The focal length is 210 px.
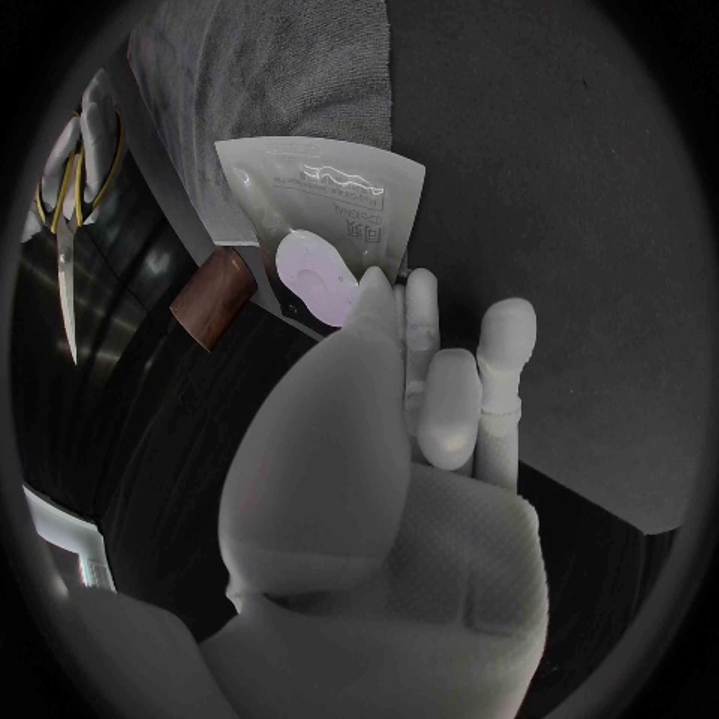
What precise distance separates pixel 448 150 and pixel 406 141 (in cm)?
1.7

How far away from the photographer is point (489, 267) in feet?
0.262

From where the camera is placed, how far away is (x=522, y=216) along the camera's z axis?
55 millimetres

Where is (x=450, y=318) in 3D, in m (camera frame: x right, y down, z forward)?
(0.054, -0.021, 0.116)

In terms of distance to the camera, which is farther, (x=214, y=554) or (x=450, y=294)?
(x=214, y=554)

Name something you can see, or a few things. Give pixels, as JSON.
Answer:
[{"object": "packet", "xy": [322, 196]}, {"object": "scissors", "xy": [68, 225]}]

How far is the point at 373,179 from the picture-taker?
70 mm

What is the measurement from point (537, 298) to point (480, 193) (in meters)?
0.048

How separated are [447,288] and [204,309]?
286 mm

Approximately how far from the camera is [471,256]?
0.082m

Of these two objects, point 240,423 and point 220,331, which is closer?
point 220,331

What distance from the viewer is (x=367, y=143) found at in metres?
0.066

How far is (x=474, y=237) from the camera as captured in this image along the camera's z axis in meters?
0.075

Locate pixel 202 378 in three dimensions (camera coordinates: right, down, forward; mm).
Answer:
(-754, 67, 779)

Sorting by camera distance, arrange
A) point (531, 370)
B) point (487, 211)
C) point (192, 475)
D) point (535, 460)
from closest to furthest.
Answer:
point (487, 211) → point (531, 370) → point (535, 460) → point (192, 475)

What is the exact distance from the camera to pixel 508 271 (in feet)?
0.244

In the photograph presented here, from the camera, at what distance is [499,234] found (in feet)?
0.217

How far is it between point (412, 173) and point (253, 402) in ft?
2.504
